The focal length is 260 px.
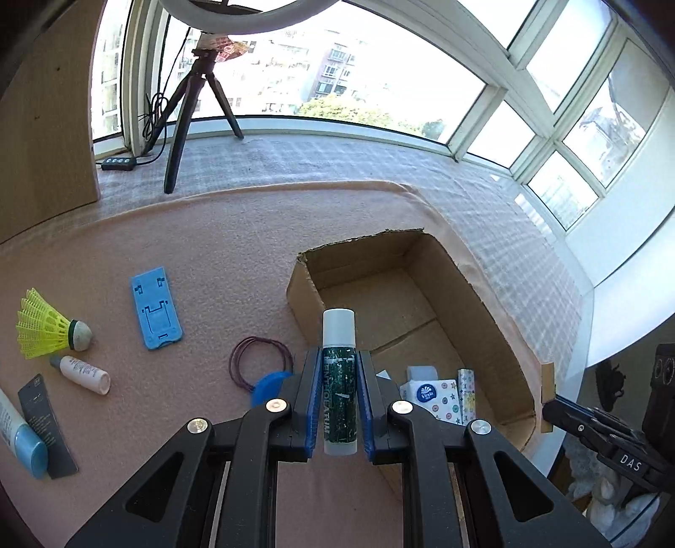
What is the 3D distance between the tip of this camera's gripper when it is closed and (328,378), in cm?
2.1

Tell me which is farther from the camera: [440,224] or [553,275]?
[553,275]

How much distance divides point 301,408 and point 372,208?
35.2cm

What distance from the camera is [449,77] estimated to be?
0.50m

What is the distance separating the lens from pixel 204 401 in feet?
0.57

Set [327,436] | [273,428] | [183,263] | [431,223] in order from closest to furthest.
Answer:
[273,428] → [327,436] → [183,263] → [431,223]

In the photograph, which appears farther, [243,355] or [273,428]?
[243,355]

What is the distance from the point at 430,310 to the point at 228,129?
0.45 meters

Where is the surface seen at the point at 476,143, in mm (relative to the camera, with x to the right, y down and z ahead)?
(550, -579, 821)

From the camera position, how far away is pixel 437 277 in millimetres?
289

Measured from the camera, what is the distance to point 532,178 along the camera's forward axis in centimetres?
108.7

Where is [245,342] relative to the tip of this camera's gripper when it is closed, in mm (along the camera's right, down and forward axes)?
(-81, 13, 82)

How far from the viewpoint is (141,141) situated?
0.27m

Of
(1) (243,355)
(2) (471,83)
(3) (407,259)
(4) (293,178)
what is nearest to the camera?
(1) (243,355)

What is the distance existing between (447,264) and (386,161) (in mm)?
354

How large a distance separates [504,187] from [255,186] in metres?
1.01

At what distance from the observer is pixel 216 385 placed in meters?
0.18

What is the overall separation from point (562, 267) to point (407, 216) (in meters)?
0.76

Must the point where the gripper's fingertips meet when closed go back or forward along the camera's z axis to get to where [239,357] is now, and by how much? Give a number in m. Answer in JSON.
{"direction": "forward", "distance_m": 0.069}

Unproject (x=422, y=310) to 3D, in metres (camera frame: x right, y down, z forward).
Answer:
(0.099, 0.026, 0.296)

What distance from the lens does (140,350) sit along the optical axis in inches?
6.71

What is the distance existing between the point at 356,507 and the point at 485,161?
1226 mm

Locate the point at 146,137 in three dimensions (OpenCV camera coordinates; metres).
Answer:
(-0.302, -0.236, 0.271)

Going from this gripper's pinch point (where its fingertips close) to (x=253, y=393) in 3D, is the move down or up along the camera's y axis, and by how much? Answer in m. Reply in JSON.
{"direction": "down", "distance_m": 0.046}

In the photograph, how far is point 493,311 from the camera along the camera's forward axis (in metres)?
0.36

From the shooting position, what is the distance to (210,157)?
33.8 cm

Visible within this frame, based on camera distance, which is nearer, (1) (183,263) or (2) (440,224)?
(1) (183,263)
